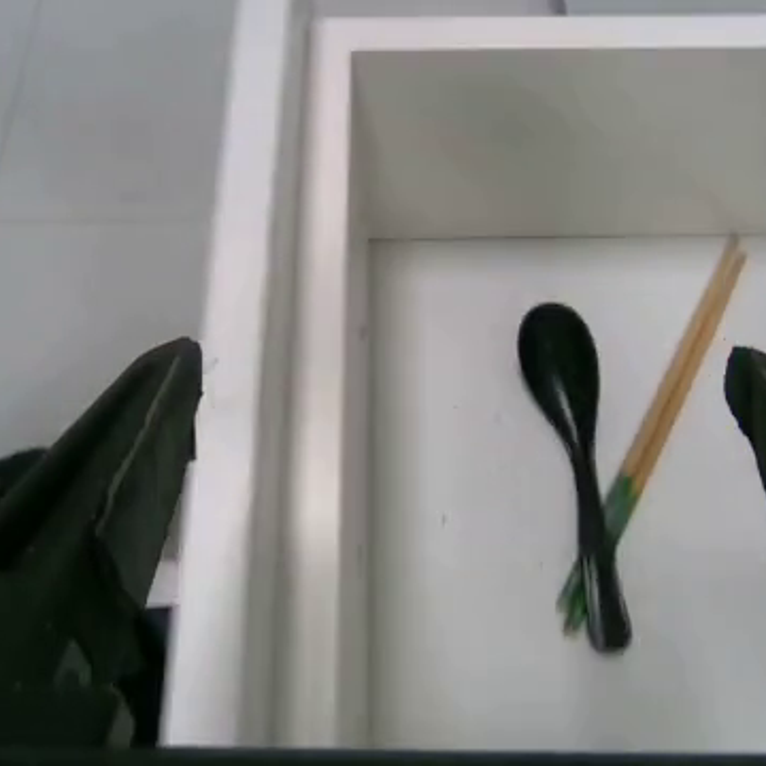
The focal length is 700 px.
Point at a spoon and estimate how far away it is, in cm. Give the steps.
Pixel: (558, 358)
Edge pixels: (547, 305), (616, 650)
Size in pixels = sqrt((616 - 547)^2 + (650 - 305)^2) = 352 px
Physical size: about 15.7 cm
Distance = focal length * physical size / size in pixels = 700 * 15.7 / 352 = 31.2 cm
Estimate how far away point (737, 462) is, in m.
0.333
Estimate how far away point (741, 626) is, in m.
0.305
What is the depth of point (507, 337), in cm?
36.2
